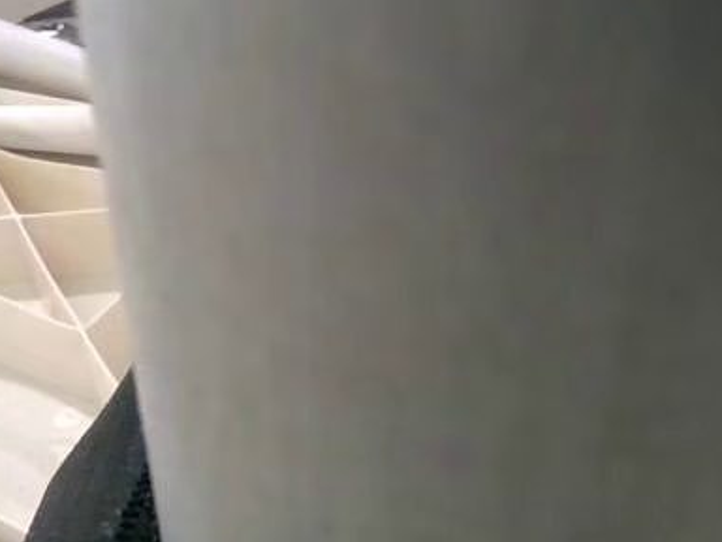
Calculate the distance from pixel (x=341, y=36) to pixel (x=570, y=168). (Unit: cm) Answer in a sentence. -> My estimate is 1.5 centimetres.
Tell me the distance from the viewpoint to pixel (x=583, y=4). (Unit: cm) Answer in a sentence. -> I'd say 4.0 centimetres.
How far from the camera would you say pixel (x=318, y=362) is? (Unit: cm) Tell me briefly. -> Looks like 5.1 centimetres.
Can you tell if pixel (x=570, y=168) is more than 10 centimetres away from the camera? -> no
